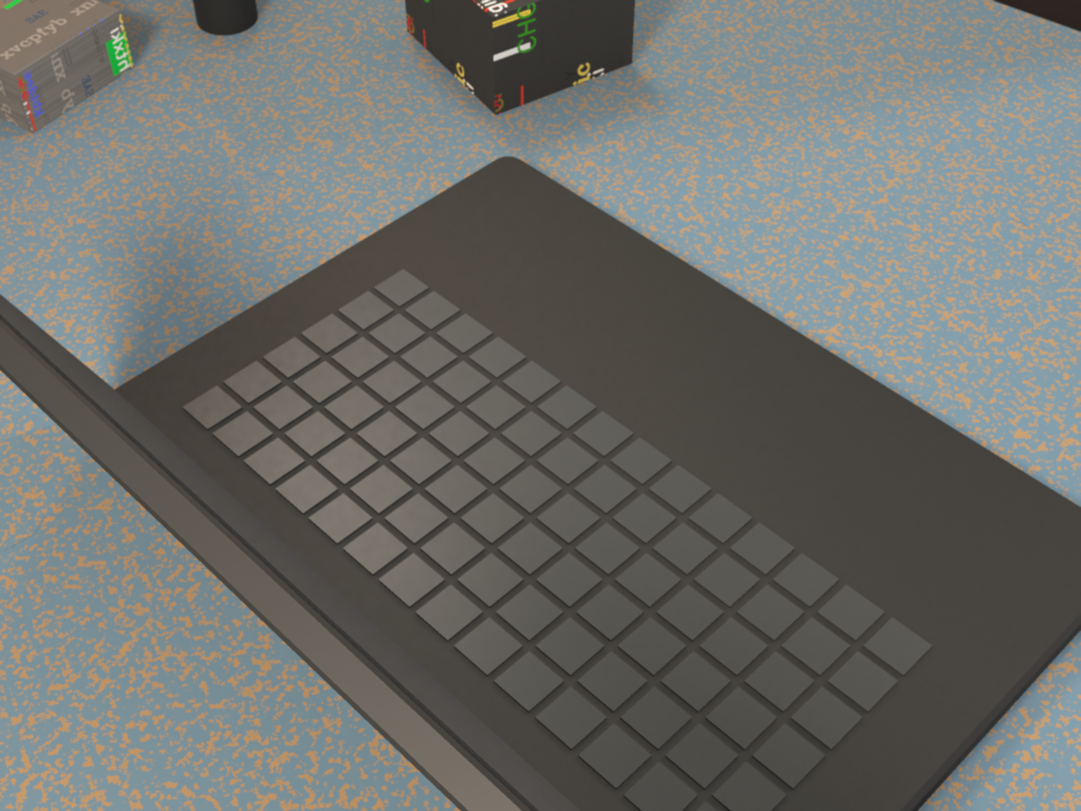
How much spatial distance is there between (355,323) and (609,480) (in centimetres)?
12.9

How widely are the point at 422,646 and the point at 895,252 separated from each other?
0.28 metres

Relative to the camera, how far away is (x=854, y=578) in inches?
19.74

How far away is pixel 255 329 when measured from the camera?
587mm

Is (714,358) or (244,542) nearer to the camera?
(244,542)

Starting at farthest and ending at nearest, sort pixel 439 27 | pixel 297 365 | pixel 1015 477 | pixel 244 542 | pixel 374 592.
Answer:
pixel 439 27 → pixel 297 365 → pixel 1015 477 → pixel 374 592 → pixel 244 542

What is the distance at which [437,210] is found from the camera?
25.09 inches

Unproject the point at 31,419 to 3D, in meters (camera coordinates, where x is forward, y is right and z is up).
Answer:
(0.570, -0.197, -0.005)

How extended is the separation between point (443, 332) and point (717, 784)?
8.59 inches

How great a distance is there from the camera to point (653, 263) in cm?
61.3

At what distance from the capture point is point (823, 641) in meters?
0.48

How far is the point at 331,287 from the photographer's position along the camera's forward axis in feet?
1.98

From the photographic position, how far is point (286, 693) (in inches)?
19.10

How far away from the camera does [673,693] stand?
1.544ft

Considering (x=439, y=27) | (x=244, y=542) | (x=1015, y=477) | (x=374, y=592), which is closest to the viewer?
(x=244, y=542)

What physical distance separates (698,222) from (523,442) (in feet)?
0.53

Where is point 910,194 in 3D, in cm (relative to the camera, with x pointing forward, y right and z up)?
(66.3, 16.7, 9.5)

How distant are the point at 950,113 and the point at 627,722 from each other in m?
0.38

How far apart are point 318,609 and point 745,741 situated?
21.4cm

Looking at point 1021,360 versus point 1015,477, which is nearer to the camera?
point 1015,477

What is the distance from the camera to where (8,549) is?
0.53 meters

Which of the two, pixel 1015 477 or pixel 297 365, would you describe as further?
pixel 297 365

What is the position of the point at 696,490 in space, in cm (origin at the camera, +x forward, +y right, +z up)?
(52.7, 5.6, -3.1)
